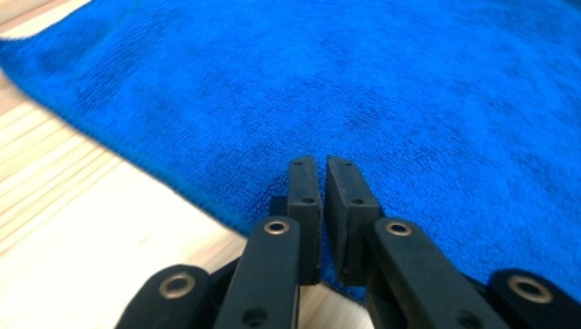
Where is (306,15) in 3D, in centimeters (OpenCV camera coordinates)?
(0.9, -8.7, 17.3)

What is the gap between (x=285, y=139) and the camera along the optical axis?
0.12 meters

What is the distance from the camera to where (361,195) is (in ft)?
0.26

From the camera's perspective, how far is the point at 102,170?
122 mm

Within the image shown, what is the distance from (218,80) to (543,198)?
0.14 meters

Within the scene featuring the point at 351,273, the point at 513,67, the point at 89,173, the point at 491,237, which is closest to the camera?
the point at 351,273

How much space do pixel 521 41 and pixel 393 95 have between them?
10.3 centimetres

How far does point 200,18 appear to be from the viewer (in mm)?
156

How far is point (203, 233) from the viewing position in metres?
0.11

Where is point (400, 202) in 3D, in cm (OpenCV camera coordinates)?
(3.9, 1.3, 10.6)

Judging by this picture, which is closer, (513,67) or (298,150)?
(298,150)

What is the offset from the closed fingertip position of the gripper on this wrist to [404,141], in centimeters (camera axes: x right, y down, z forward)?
(3.8, -1.7, 1.1)

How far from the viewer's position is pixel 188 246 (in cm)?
11.1

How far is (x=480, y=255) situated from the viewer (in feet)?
0.33

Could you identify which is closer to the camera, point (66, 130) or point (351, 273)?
point (351, 273)

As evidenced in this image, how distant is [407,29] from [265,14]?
0.276 ft

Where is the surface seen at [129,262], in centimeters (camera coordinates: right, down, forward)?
(-5.8, 3.5, 10.6)

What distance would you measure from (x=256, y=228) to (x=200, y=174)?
0.04m

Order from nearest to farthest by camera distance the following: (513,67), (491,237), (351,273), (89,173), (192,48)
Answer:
(351,273) → (491,237) → (89,173) → (192,48) → (513,67)

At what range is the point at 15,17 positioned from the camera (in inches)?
6.02

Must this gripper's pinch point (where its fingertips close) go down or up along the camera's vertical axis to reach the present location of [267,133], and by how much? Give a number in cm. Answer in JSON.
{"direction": "up", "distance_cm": 2.0}

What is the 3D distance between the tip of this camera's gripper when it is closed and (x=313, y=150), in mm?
15

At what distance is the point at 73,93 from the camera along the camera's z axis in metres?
0.12

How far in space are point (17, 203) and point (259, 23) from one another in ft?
0.45

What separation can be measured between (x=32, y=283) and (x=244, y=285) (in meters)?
0.10

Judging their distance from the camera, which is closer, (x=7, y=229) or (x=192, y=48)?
(x=7, y=229)

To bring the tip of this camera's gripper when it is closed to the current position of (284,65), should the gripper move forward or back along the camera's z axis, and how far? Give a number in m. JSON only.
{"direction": "forward", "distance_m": 0.034}
